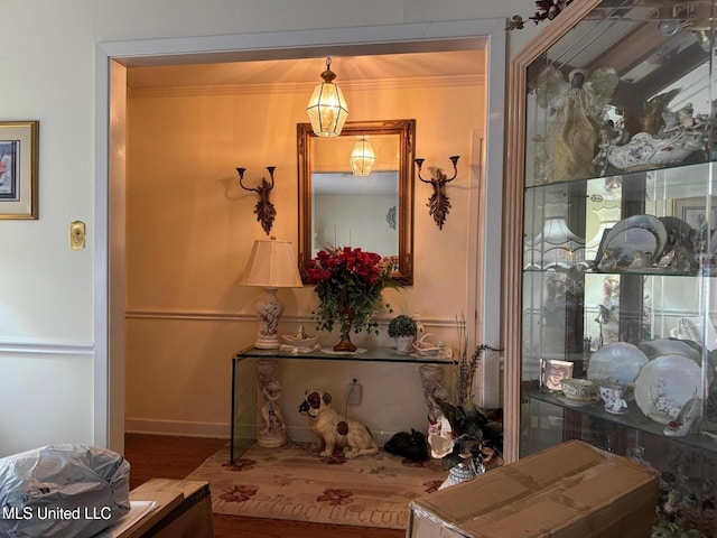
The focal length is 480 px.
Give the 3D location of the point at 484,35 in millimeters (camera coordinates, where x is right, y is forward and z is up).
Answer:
(496, 1907, 920)

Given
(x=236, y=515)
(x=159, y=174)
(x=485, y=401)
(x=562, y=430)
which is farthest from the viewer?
(x=159, y=174)

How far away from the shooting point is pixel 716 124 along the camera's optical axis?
123 cm

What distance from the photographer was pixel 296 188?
3.29m

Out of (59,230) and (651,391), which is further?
(59,230)

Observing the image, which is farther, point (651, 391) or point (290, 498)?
point (290, 498)

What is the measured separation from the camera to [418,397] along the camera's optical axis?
10.6 ft

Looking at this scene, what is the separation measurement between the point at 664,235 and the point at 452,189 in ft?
5.94

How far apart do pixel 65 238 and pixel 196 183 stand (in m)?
1.30

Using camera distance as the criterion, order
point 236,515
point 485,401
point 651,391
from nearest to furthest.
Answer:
point 651,391 < point 485,401 < point 236,515

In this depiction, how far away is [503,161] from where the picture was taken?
1.91 m

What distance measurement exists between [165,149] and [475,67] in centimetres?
218

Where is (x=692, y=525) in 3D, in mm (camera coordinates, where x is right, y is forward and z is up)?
(898, 1301, -688)

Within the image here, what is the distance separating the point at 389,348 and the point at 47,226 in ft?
6.59

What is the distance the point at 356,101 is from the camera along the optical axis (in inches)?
128

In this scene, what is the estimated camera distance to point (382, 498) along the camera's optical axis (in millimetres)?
2533

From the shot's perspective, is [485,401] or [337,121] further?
[337,121]

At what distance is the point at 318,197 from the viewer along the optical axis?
3264mm

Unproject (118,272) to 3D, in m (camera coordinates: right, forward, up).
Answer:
(-1.11, 2.23, -0.02)

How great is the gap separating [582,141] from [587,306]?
1.82ft

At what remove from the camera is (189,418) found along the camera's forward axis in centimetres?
346

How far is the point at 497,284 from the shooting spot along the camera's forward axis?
6.29 feet

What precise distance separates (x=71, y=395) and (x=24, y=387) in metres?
0.25
